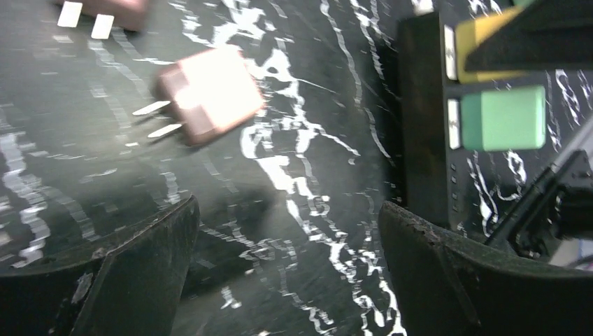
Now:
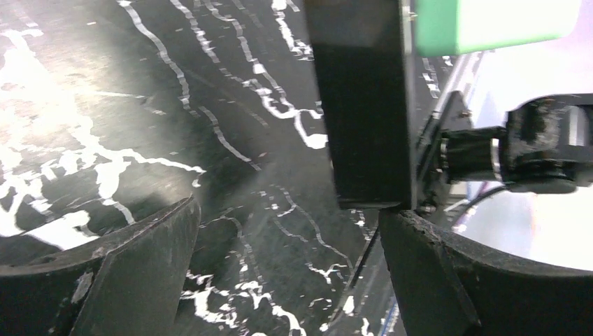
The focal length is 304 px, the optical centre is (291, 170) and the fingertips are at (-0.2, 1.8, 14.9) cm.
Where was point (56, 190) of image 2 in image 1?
[277, 138]
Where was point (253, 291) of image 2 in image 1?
[370, 260]
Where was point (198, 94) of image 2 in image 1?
[366, 99]
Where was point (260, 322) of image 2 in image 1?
[370, 288]
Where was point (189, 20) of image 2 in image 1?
[370, 46]
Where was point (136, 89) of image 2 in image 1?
[331, 86]
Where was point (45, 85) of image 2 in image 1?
[286, 72]
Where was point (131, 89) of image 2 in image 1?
[329, 86]
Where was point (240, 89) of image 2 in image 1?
[393, 102]
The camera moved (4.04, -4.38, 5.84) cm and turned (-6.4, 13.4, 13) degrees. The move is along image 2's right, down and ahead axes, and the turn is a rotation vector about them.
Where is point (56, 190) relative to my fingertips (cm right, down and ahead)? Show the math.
Same point in image 1: (277, 138)
Lens distortion: small
Without the rotation = (277, 138) rotated by (6.4, -13.4, -13) degrees = (192, 114)
Shift in x = 192 - 56 = 136 px
Pixels from centre = 192 - 291 = -99 px
Depth = (focal length * move right - pixels from centre * move ahead) / shift = (304 * 4.04 - (-99) * 5.84) / 136 = (1228.16 - (-578.16)) / 136 = 1806.32 / 136 = 13.3 cm
Right of the camera ≈ -10.5 cm
Down from the camera ≈ 0.8 cm
Offset = (right, down, depth) - fingertips = (-10.5, 0.8, 13.3) - (-0.2, 1.8, 14.9) = (-10.3, -1.0, -1.6) cm
Would closing now pinch that exact spot? no
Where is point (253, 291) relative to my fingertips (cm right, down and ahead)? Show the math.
Same point in image 1: (370, 260)
Lens distortion: small
Without the rotation = (370, 260) rotated by (6.4, -13.4, -13) degrees = (310, 211)
Shift in y = 211 - 291 = -80 px
Pixels from centre = 211 - 170 = 41 px
Depth = (focal length * move down - pixels from centre * move ahead) / shift = (304 * (-4.38) - 41 * 5.84) / (-80) = (-1331.52 - 239.44) / (-80) = -1570.96 / (-80) = 19.6 cm
Right of the camera = (x - centre x) * depth / focal length = (253 - 291) * 19.6 / 304 = -2.5 cm
Down from the camera = (y - centre y) * depth / focal length = (291 - 170) * 19.6 / 304 = 7.8 cm
Offset = (right, down, depth) - fingertips = (-2.5, 7.8, 19.6) - (-0.2, 1.8, 14.9) = (-2.3, 6.0, 4.7) cm
Would closing now pinch that exact spot? no
